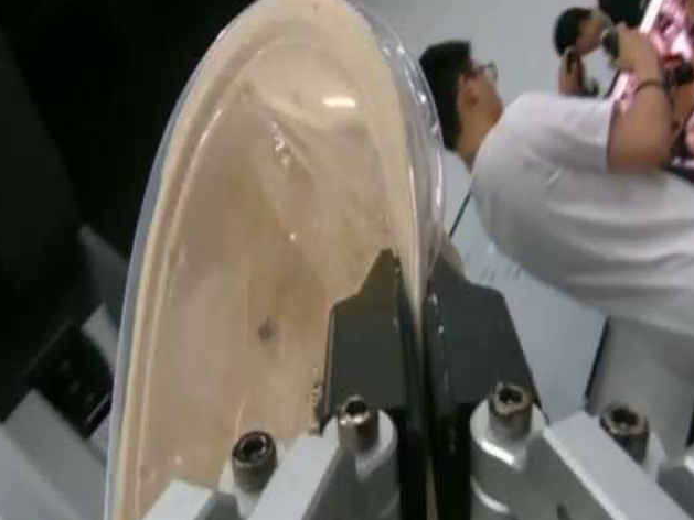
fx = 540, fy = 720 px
The picture puts the point at (380, 67) at a depth of 14.7 cm.
From the lens, the point at (244, 72) is about 19.4 cm away.
The point at (297, 226) sits 20.4 cm from the camera.
Relative to the camera, the point at (319, 18) sits at a depth of 16.4 cm.
By my estimate, the point at (338, 165) is 18.3 cm from the camera.
From where the picture was taken, the point at (322, 22) is about 16.4 cm away.
Measured from the camera, the point at (329, 155) is 18.4 cm away.
